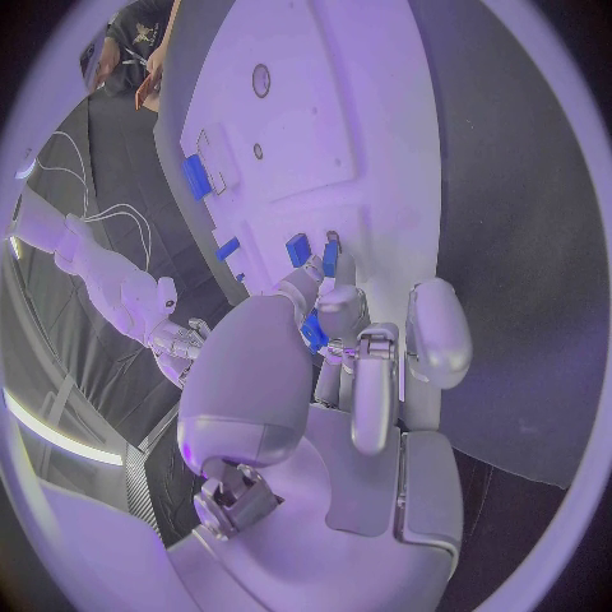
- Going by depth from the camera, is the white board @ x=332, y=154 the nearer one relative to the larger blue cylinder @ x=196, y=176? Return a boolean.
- true
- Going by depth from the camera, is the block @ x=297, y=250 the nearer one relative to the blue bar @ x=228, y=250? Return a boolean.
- true
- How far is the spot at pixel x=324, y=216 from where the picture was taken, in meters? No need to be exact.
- The depth is 0.13 meters.
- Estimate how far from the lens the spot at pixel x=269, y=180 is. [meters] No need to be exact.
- 0.14 meters, roughly.
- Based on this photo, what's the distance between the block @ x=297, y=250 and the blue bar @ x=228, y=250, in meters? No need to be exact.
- Around 0.15 meters.
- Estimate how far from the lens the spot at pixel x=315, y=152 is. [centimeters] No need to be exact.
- It's about 10 centimeters away.
